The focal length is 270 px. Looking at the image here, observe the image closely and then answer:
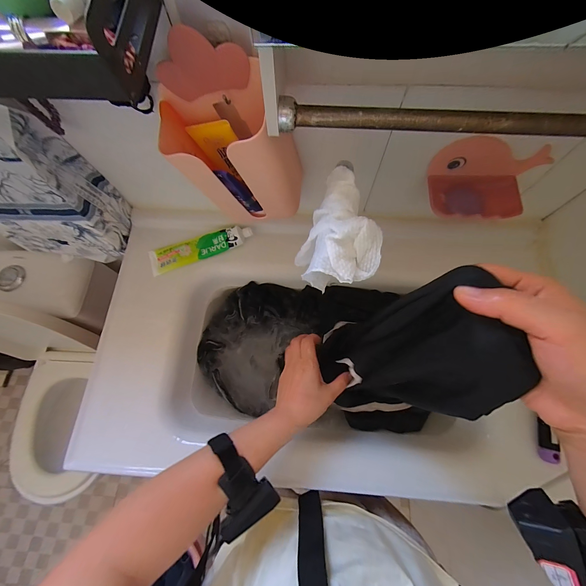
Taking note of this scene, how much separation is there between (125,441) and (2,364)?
1.006 meters

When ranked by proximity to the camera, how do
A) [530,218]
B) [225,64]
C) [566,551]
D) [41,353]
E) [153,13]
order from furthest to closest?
1. [41,353]
2. [530,218]
3. [225,64]
4. [153,13]
5. [566,551]

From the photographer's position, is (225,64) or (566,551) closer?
(566,551)

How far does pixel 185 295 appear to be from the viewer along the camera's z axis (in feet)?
1.725

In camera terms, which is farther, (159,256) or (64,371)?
(64,371)

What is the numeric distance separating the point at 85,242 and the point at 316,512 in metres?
0.607

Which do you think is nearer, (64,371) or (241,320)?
(241,320)

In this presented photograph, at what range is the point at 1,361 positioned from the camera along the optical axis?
1.011m

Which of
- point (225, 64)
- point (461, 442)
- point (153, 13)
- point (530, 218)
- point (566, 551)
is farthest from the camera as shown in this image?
point (530, 218)

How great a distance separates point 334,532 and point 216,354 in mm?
332

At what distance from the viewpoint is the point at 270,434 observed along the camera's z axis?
1.093ft

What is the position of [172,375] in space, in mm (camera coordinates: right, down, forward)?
(-217, 149, 491)

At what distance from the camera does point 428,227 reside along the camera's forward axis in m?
0.609

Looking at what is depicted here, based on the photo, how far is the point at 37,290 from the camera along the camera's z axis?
0.726 metres

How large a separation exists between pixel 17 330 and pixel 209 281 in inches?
28.14

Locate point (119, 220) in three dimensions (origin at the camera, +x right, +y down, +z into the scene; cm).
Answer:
(-33.7, -14.2, 53.0)

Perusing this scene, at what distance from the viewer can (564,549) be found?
185 mm

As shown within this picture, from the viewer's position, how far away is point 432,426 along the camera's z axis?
1.598 feet

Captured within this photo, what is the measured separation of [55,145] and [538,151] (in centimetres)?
71.0

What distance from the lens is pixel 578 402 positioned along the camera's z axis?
0.159m

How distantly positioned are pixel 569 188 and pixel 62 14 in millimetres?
696

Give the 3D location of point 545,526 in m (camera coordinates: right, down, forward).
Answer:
(0.176, 0.163, 0.190)

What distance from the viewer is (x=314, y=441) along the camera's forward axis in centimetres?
46.8
